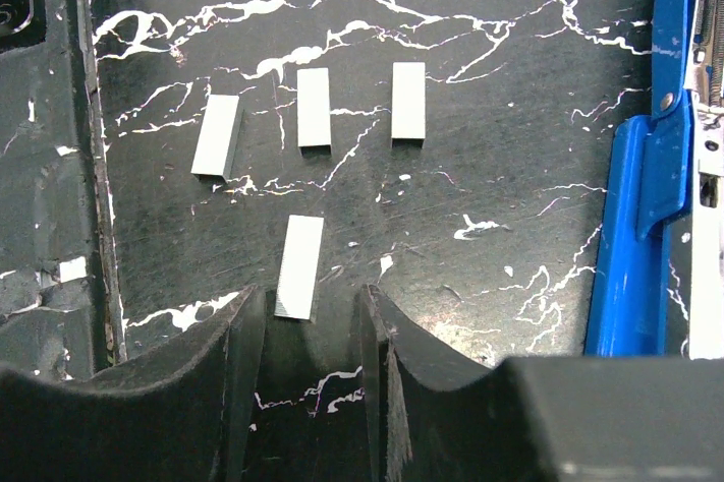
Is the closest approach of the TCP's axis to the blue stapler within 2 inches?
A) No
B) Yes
A
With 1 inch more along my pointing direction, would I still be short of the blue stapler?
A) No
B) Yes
A
